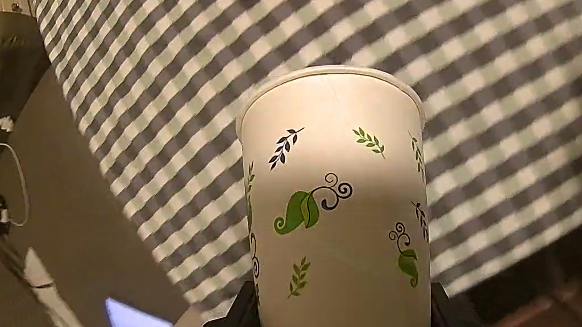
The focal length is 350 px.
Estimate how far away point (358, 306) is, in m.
0.088
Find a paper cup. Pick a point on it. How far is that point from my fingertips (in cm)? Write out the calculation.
Where the fingertips would meet: pixel (341, 292), depth: about 13.1 cm
Paper cup: pixel (331, 139), depth: about 9.8 cm
Forward = object depth - fingertip depth = 9.8 - 13.1 = -3.3 cm
Right of the fingertips: about -0.3 cm
Down from the fingertips: about -5.2 cm
Total distance = sqrt(forward^2 + right^2 + down^2) = sqrt((-3.3)^2 + (-0.3)^2 + (-5.2)^2) = 6.2 cm
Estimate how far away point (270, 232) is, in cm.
9.9
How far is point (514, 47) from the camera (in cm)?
14.6
